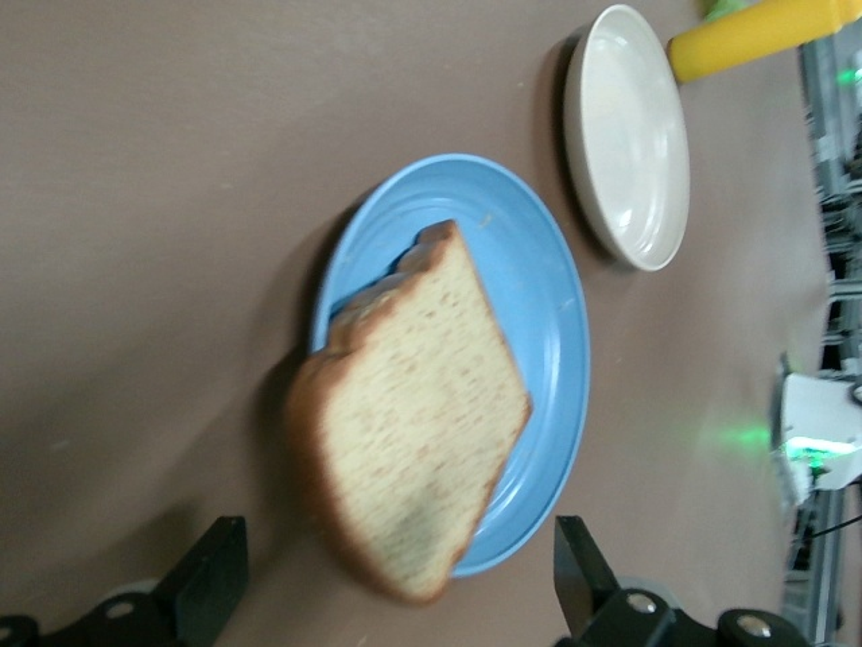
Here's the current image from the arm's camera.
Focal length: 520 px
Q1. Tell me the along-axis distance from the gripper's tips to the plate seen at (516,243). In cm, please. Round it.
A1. 15 cm

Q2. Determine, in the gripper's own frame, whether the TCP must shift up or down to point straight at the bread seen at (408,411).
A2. Up

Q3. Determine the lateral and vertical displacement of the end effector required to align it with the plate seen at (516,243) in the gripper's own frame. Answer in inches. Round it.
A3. Right: 2 in and up: 4 in

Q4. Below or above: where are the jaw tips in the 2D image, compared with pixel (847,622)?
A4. Above

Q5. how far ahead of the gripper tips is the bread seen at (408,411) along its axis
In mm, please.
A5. 39 mm

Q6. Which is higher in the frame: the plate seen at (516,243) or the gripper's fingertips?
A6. The plate seen at (516,243)

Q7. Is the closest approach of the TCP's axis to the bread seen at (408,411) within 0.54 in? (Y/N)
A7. N

